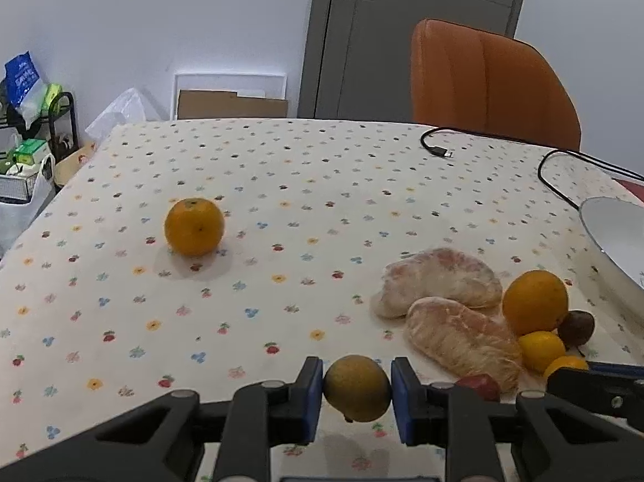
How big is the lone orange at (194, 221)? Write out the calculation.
Actual span ≈ 3.8 cm
Edges: (194, 197), (194, 258)
Span in the image = 258 - 197 = 61 px
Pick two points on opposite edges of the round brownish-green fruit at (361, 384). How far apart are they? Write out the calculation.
Actual span ≈ 2.0 cm
Edges: (336, 410), (380, 366)
Span in the image = √((380 - 336)² + (410 - 366)²) = 62 px
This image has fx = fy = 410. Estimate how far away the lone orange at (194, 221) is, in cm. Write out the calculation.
Depth = focal length × actual span / span in the image = 410 × 3.8 / 61 = 25.5 cm
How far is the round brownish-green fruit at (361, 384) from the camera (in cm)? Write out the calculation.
Depth = focal length × actual span / span in the image = 410 × 2.0 / 62 = 13.2 cm
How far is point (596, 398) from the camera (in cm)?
14.3
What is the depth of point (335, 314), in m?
0.232
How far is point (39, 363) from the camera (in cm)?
16.2
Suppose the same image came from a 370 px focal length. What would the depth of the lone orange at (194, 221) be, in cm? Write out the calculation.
Depth = focal length × actual span / span in the image = 370 × 3.8 / 61 = 23.0 cm
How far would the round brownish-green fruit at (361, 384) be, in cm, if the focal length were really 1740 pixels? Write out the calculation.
Depth = focal length × actual span / span in the image = 1740 × 2.0 / 62 = 56.1 cm
